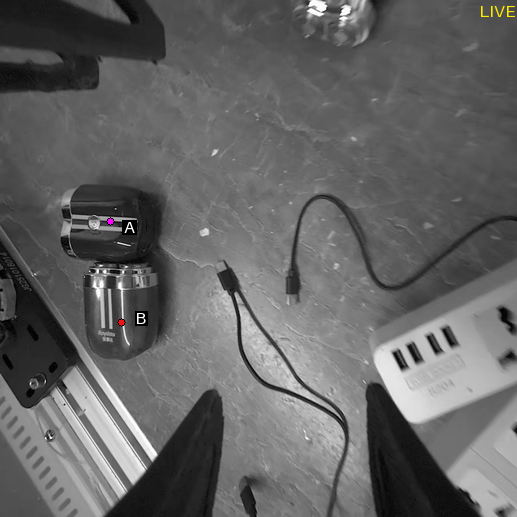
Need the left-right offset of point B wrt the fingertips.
12.6 centimetres left
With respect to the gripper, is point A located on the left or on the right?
Left
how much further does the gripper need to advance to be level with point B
10.4 centimetres
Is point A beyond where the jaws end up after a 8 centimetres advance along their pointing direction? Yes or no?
Yes
